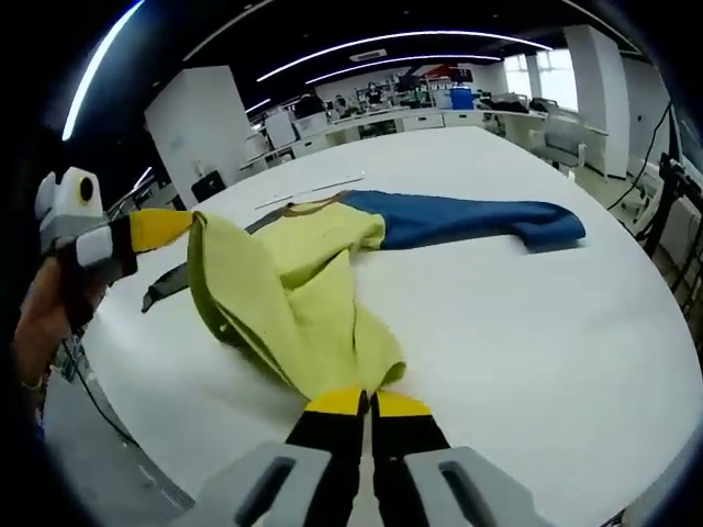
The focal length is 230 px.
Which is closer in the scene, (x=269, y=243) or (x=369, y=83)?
(x=269, y=243)

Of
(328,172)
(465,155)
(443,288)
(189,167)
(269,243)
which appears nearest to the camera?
(443,288)

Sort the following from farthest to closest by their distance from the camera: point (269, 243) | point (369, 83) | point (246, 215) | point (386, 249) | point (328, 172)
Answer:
point (369, 83) > point (328, 172) > point (246, 215) > point (269, 243) > point (386, 249)

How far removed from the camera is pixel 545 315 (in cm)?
14.9

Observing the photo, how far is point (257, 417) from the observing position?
5.95 inches

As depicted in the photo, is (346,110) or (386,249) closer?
(386,249)

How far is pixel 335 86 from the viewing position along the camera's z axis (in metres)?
4.686

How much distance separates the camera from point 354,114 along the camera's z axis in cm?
435.9

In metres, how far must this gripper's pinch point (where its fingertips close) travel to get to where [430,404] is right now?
0.041

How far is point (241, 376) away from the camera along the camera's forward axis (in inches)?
7.29

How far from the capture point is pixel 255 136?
204.8 centimetres

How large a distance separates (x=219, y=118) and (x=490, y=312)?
3.481 metres

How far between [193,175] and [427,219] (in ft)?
10.348

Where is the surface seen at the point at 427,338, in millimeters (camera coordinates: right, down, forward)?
(49, 43, 171)

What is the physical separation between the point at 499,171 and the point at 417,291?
0.349 meters

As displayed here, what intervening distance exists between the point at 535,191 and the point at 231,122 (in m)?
3.503

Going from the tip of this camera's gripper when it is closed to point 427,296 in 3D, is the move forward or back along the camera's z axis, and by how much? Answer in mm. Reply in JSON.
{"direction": "forward", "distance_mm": 72}

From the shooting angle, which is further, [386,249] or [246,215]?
[246,215]

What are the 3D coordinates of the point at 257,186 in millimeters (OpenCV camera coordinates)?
(-410, -371, 769)

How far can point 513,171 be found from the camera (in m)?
0.353

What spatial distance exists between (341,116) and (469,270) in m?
5.888

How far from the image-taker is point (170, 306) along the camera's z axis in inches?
12.67

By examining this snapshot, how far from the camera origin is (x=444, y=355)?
157 millimetres

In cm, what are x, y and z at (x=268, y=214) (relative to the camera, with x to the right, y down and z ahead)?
(-20.6, -14.7, 45.6)

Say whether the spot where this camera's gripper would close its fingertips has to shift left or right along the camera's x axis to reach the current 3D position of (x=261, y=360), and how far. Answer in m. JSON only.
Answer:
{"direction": "left", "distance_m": 0.107}

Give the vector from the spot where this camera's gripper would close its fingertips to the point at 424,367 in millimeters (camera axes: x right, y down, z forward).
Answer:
(32, 5, 27)

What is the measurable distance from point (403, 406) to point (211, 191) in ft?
9.775
